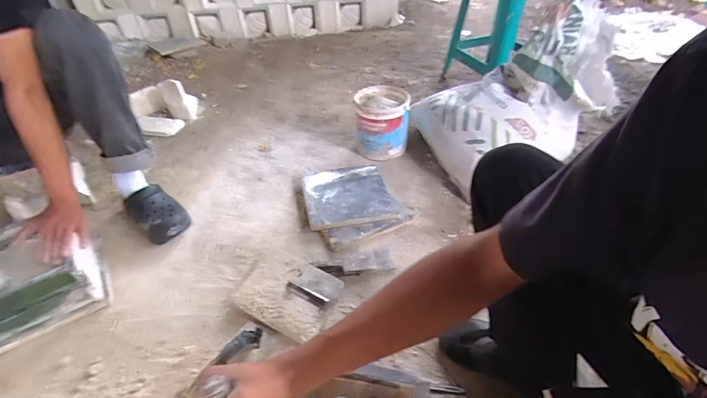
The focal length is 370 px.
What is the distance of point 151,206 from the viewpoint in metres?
0.928

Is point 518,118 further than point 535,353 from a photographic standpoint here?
Yes

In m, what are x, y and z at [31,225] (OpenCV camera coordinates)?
(-0.702, 0.058, 0.796)

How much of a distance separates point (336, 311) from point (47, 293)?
22.97 inches

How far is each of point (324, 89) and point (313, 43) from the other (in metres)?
0.525

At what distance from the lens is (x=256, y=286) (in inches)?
32.96

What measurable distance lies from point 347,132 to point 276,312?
765 millimetres

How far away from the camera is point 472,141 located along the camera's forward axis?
42.31 inches

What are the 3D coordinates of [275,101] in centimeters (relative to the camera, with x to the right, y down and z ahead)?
(-32.7, -40.9, 153.4)

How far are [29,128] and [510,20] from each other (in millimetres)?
1605

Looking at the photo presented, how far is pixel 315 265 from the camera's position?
2.895 feet

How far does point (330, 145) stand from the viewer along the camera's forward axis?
1295mm

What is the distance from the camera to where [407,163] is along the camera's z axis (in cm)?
123.8

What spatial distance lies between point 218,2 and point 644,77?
218.7 centimetres

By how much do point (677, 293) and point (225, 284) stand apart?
2.731ft

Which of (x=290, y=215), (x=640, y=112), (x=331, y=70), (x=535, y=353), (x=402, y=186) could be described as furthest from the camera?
(x=331, y=70)

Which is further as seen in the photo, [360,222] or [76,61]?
[360,222]

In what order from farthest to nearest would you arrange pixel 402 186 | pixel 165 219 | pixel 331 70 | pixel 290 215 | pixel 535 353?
pixel 331 70
pixel 402 186
pixel 290 215
pixel 165 219
pixel 535 353

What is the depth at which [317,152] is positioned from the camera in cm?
126.2

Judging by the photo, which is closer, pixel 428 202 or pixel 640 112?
pixel 640 112

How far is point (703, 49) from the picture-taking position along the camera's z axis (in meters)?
0.199

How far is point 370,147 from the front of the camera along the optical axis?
1197mm

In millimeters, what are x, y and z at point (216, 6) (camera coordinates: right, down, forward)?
(-709, -993, 1885)
